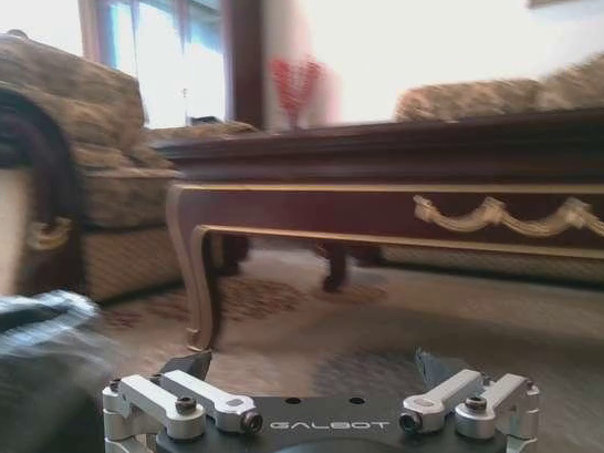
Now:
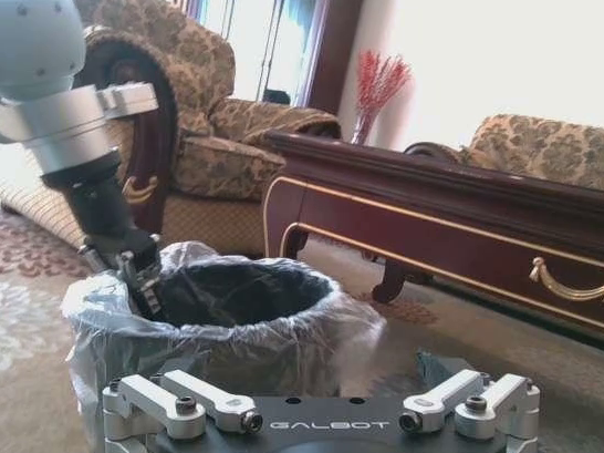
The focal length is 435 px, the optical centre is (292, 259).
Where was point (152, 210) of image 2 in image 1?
[70, 252]
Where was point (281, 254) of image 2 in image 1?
[196, 262]
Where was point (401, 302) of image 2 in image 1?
[351, 287]
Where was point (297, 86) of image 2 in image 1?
[222, 109]
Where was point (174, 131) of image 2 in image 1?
[71, 168]
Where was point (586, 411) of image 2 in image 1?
[538, 345]
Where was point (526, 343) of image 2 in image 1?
[479, 298]
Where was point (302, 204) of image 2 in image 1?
[204, 207]
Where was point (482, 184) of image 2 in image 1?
[356, 141]
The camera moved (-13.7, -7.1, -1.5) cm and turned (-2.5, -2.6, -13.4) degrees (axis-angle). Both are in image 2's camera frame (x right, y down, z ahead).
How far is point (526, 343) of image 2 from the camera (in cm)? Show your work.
In image 1: (479, 298)
Lens distortion: small
Corrected for the turn = (479, 298) rotated by (2.5, 2.6, 13.4) degrees = (489, 325)
Disparity in x = 489 - 526 = -37 px
Pixels from centre = 489 - 292 = 197 px
Depth = (focal length * move right - pixels from centre * move ahead) / disparity = (435 * (-13.7) - 197 * (-1.5)) / (-37) = (-5959.5 - (-295.5)) / (-37) = -5664 / (-37) = 153.1 cm
